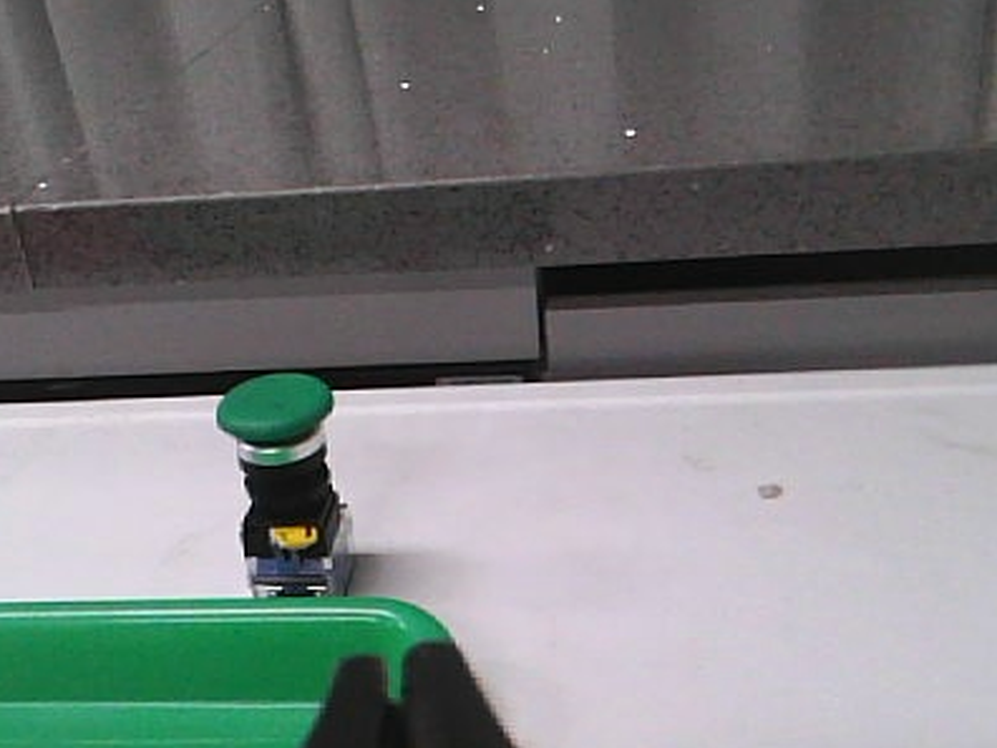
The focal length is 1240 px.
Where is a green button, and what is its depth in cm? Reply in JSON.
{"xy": [275, 409], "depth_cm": 39.8}
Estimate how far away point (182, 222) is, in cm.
53.4
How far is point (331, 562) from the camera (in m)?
0.411
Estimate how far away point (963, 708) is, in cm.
35.4
